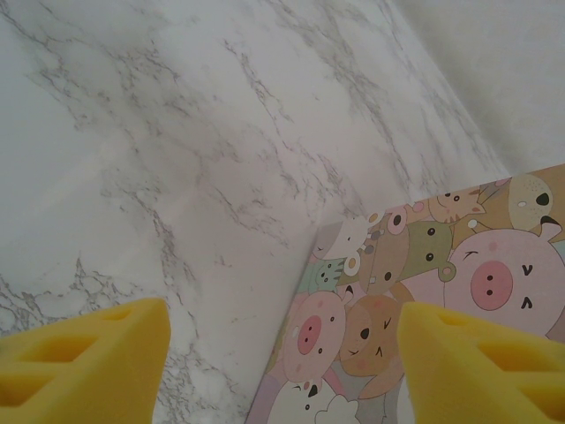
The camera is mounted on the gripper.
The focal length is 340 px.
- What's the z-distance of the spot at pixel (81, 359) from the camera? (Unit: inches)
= 2.5
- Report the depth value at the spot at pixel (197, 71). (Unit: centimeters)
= 29.4
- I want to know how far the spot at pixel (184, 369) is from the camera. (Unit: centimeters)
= 23.3
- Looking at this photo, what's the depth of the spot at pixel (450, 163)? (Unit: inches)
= 19.7
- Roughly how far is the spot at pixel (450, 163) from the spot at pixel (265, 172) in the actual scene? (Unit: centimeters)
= 32.6
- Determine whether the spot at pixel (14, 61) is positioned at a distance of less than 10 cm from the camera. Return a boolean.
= False
